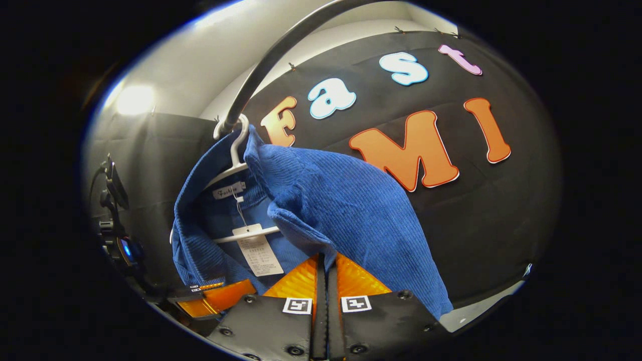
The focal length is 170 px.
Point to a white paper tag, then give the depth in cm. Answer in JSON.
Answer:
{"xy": [258, 252], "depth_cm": 19.5}

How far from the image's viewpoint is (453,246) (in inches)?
18.56

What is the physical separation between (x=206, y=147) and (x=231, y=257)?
2.813ft

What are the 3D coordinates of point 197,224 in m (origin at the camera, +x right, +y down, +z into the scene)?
(-0.169, 0.061, 0.165)

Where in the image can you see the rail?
(270,55)

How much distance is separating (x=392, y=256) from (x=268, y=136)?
793 millimetres

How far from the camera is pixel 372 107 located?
0.569 m

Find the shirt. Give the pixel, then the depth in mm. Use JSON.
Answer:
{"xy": [351, 210], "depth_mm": 184}

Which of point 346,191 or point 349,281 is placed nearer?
point 349,281

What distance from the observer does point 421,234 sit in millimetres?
171

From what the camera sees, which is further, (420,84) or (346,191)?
(420,84)

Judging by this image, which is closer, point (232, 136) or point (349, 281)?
point (349, 281)

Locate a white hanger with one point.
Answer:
(236,161)

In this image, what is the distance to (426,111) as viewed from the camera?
47.1 cm

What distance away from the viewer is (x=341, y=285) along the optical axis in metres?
0.088

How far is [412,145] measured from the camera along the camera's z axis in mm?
516

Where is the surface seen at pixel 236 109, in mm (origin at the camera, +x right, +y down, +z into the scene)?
(-106, -106, 161)

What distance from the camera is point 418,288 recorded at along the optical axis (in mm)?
151

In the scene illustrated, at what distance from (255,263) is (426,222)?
0.608 m

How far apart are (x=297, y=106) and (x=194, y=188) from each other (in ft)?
2.338

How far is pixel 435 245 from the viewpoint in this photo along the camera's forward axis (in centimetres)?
51.5
